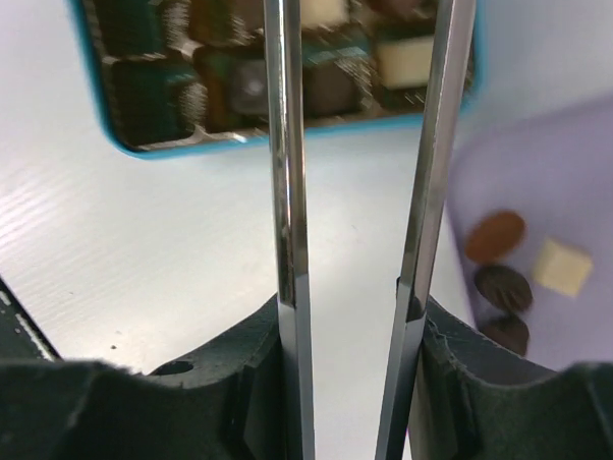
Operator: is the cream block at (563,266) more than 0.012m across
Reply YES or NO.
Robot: YES
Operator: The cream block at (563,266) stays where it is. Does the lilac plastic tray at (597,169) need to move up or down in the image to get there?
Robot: down
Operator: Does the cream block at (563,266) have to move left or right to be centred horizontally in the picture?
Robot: left
